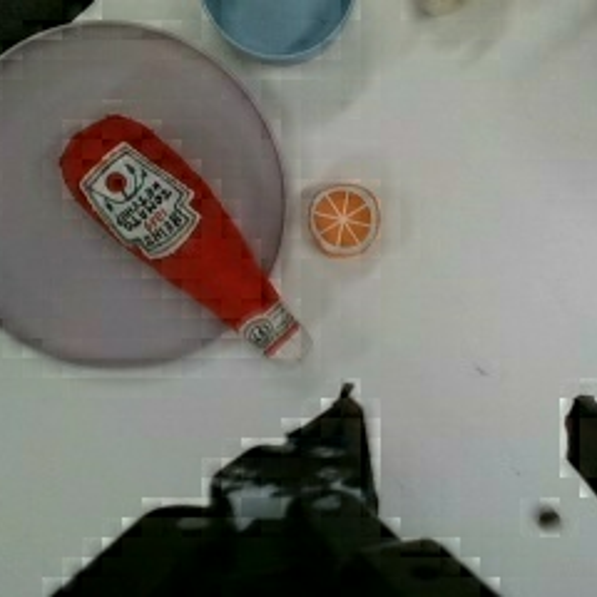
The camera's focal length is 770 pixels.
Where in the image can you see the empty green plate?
not found
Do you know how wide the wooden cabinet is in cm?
not in view
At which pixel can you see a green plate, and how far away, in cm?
not found
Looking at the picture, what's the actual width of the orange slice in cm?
5.0
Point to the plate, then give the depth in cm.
(21, 249), 54.8 cm
